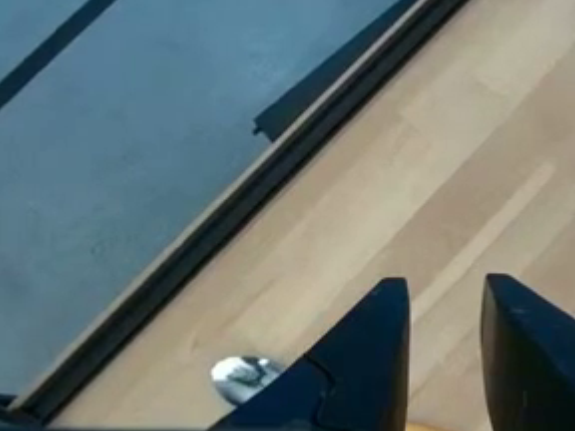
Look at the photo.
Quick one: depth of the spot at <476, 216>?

Maybe 0.492 metres.

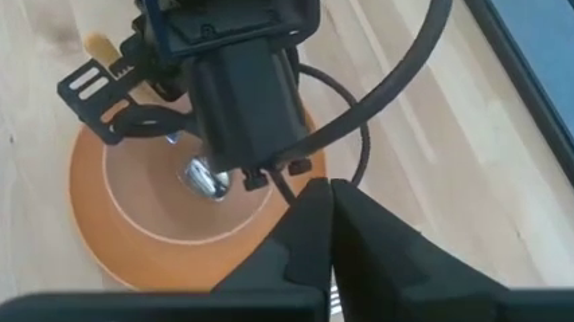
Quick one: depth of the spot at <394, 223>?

Maybe 0.081 metres.

